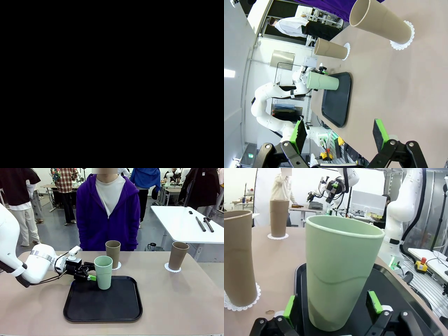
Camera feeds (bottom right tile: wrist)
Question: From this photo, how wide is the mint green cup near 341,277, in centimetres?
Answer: approx. 6.9 centimetres

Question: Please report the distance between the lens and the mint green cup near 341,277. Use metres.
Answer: approx. 0.114 metres

